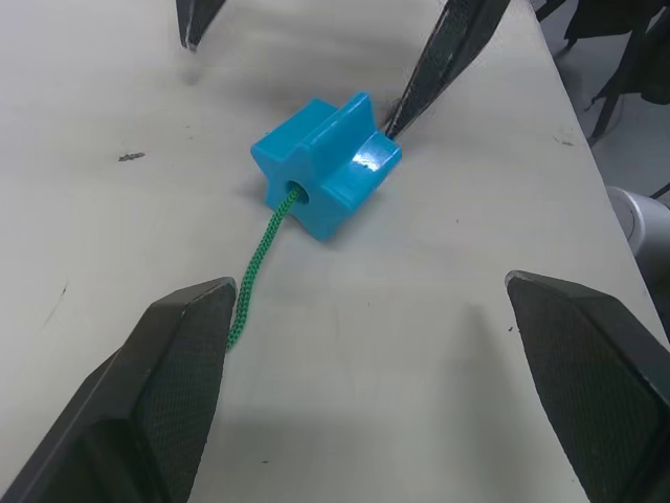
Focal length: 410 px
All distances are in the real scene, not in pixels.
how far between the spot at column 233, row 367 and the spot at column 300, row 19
13.8 cm

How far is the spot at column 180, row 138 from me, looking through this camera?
13.1 cm

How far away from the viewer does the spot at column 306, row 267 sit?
11.4 cm

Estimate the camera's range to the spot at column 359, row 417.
9.7 cm

